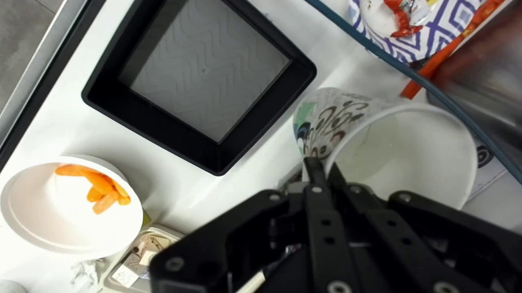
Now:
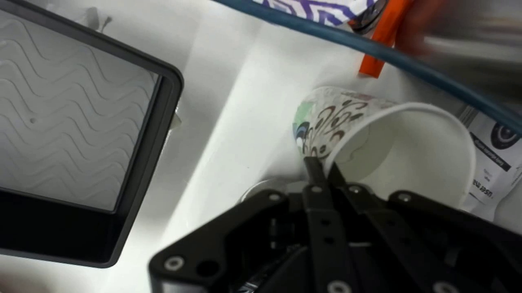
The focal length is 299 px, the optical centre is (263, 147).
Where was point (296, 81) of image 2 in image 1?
[362, 88]
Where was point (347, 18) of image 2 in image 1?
[411, 61]
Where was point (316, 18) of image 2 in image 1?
[395, 56]
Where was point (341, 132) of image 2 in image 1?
moved
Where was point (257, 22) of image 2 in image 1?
[354, 46]
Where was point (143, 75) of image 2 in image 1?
[279, 59]
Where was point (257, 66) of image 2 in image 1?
[343, 73]
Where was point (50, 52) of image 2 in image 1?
[234, 32]
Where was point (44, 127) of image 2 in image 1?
[207, 76]
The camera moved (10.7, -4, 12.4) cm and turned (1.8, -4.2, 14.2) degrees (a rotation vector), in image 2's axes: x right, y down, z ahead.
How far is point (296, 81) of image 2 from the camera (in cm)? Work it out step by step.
In image 1: (362, 88)
Lens distortion: small
With the camera's turn undone = (362, 88) rotated by (-1.8, 4.2, -14.2) degrees = (369, 71)
Shift in x = 369 - 296 = 73 px
Pixels from centre = 369 - 263 = 106 px
Depth = (focal length * move right - pixels from centre * move ahead) / shift = (299 * 10.7 - 106 * 12.4) / 73 = (3199.3 - 1314.4) / 73 = 1884.9 / 73 = 25.8 cm
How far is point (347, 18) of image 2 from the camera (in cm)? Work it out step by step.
In image 1: (411, 61)
Lens distortion: small
With the camera's turn undone = (411, 61) rotated by (-1.8, 4.2, -14.2) degrees = (412, 31)
Shift in x = 412 - 347 = 65 px
Pixels from centre = 412 - 263 = 149 px
Depth = (focal length * move right - pixels from centre * move ahead) / shift = (299 * 10.7 - 149 * 12.4) / 65 = (3199.3 - 1847.6) / 65 = 1351.7 / 65 = 20.8 cm
